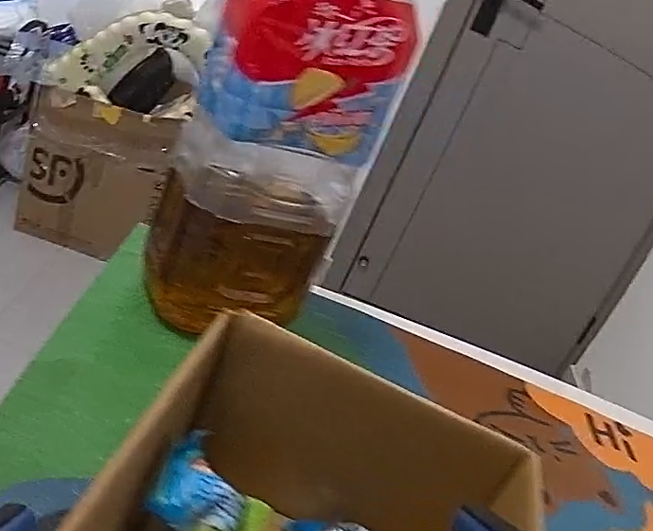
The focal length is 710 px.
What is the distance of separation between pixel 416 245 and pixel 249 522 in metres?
1.826

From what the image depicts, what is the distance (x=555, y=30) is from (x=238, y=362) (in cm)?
174.4

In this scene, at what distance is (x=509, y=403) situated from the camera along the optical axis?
1.767ft

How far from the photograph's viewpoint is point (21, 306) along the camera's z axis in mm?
1509

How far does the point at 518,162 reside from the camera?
6.368ft

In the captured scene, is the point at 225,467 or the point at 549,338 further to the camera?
the point at 549,338

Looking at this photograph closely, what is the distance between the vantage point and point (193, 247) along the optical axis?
41.9 cm

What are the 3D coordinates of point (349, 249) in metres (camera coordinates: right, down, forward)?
(0.069, -0.048, 2.091)

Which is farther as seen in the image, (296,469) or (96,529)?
(296,469)

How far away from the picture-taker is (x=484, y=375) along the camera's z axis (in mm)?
564

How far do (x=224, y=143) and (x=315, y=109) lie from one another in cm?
5.4

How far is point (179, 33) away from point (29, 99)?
627mm

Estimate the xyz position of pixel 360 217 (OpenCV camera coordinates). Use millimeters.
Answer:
(98, -140, 2047)

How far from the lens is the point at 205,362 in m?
0.286

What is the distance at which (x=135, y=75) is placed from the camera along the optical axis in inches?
63.63

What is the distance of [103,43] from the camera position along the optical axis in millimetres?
1483

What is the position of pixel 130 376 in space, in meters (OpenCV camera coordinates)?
(-0.113, 0.063, 0.392)

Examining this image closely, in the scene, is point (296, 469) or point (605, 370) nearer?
point (296, 469)

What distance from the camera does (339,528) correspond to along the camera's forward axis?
0.968 feet

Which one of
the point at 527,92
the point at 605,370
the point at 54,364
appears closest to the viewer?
the point at 54,364

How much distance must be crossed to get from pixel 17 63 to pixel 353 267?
1114mm

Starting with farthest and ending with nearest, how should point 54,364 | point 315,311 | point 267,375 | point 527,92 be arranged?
point 527,92
point 315,311
point 54,364
point 267,375

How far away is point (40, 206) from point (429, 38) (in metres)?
1.108
